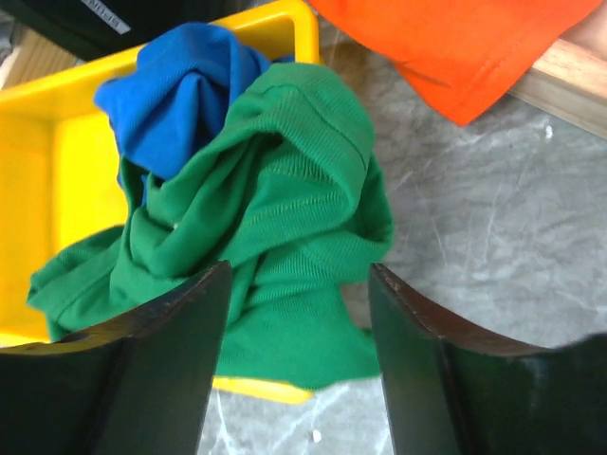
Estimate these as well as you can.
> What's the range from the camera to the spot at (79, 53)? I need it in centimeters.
about 29.9 cm
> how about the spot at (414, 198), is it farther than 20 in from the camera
no
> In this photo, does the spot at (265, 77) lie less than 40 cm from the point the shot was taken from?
yes
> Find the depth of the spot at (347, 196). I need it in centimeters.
about 17.5 cm
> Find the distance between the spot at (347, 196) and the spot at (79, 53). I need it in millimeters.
about 271 mm
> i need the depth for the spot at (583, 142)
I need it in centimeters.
about 21.5 cm
